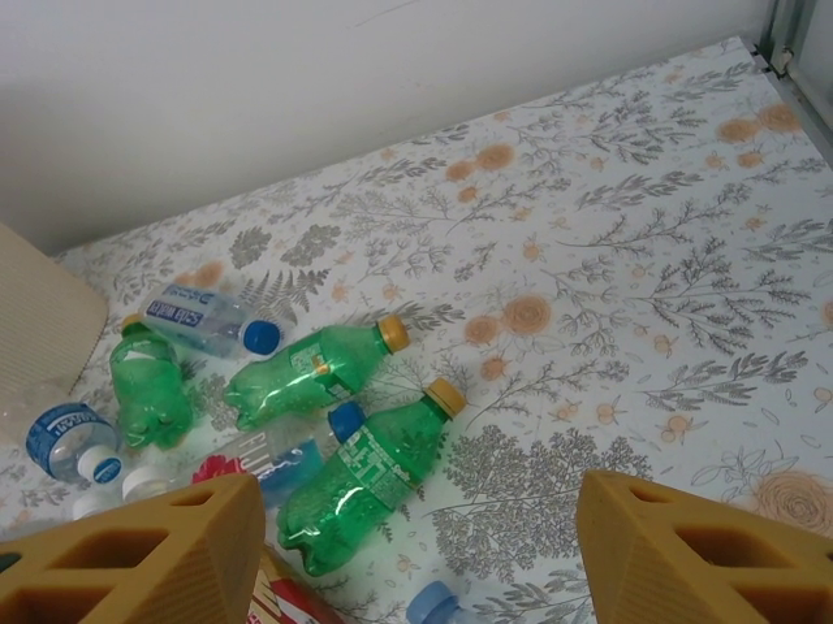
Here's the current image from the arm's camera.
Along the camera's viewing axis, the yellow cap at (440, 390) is 0.376 m out.
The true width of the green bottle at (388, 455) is 0.055 m.
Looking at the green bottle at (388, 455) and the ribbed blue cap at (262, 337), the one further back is the ribbed blue cap.
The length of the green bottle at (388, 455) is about 0.155 m.
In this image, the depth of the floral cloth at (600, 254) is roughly 0.440 m.
